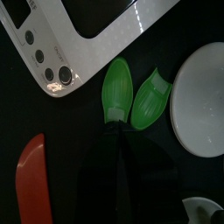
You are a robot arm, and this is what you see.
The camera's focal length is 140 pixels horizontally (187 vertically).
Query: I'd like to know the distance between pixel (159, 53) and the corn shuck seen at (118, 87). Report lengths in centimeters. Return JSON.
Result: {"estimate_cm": 6.0}
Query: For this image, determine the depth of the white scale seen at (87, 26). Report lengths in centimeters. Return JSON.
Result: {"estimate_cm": 12.0}
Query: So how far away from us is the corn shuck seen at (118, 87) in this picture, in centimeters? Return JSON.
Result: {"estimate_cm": 14.5}
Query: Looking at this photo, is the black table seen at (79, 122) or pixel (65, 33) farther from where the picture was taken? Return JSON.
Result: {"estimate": "black table seen at (79, 122)"}
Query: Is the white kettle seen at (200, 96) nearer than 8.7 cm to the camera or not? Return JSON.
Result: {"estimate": false}
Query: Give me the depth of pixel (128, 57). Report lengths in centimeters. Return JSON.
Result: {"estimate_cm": 15.7}
